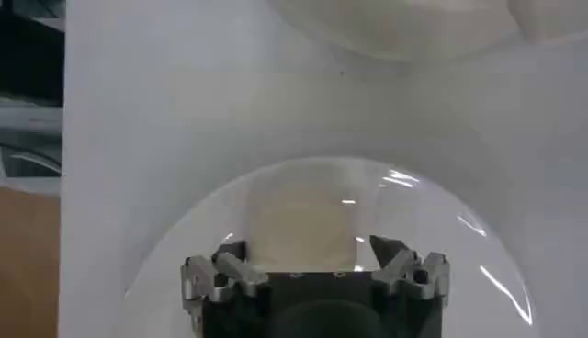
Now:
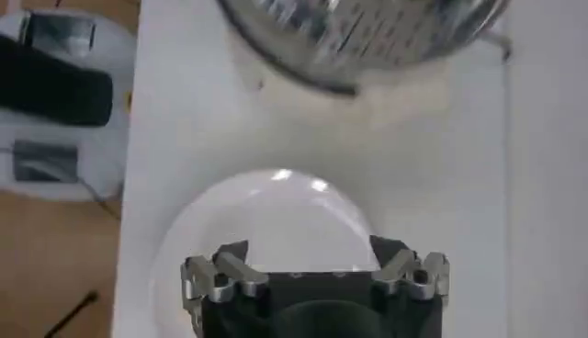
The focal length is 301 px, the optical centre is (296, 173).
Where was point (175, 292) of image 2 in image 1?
out of view
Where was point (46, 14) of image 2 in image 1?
out of view
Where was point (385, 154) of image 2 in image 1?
[548, 103]
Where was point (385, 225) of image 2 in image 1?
[551, 239]
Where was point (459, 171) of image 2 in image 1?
out of view
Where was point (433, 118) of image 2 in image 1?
out of view
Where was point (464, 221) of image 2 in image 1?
out of view
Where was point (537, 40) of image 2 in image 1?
out of view
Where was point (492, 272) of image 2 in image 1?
out of view
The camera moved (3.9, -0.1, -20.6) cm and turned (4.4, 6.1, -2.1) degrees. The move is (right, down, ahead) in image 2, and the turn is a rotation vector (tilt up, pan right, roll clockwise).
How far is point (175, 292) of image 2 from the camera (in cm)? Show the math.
Same point in image 1: out of view, so can't triangulate
Estimated depth ≈ 40.2 cm
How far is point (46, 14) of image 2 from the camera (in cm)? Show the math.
Same point in image 1: out of view, so can't triangulate
Estimated depth ≈ 86.0 cm
